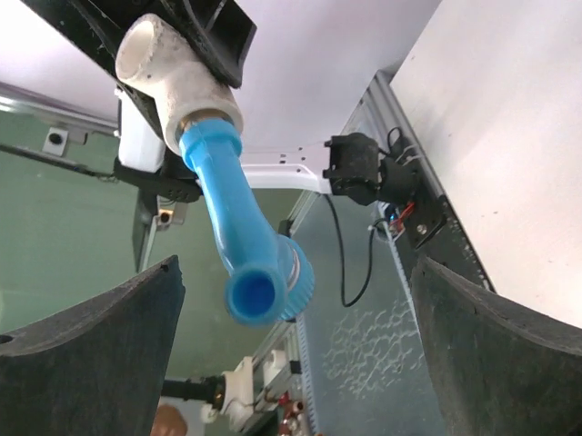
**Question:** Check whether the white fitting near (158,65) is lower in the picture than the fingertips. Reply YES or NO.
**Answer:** NO.

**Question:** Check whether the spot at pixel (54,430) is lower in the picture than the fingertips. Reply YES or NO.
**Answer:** YES.

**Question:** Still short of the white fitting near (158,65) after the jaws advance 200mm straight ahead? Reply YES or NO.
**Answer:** NO.

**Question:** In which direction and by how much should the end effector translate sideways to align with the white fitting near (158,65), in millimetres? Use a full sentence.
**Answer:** The sideways correction needed to align the end effector with the white fitting near (158,65) is 64mm to the left.

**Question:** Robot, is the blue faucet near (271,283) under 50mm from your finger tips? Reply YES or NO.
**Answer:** YES.

